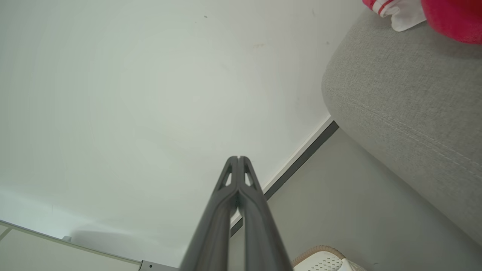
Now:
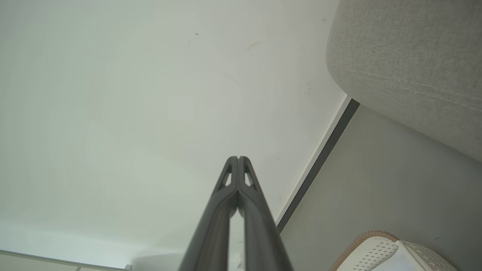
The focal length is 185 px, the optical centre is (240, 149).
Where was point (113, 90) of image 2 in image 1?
[98, 45]
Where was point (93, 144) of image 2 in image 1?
[58, 97]
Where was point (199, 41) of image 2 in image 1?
[206, 24]
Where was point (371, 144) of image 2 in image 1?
[338, 168]
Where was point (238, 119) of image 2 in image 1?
[224, 113]
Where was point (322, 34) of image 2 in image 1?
[321, 56]
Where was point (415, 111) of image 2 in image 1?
[390, 146]
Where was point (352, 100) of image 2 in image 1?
[333, 122]
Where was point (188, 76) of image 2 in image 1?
[185, 55]
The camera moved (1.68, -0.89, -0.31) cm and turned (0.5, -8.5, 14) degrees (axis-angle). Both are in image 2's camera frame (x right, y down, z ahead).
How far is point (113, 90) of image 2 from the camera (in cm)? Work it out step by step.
Match in image 1: (98, 45)
Lens distortion: small
Corrected for the turn = (98, 45) rotated by (-0.5, 8.5, -14) degrees = (120, 88)
Shift in x = 120 - 113 = 7 px, too small to triangulate
Depth by eye ≈ 56.6 cm
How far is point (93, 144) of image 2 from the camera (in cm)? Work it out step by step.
Match in image 1: (58, 97)
Lens distortion: too large to triangulate
Depth by eye ≈ 64.8 cm
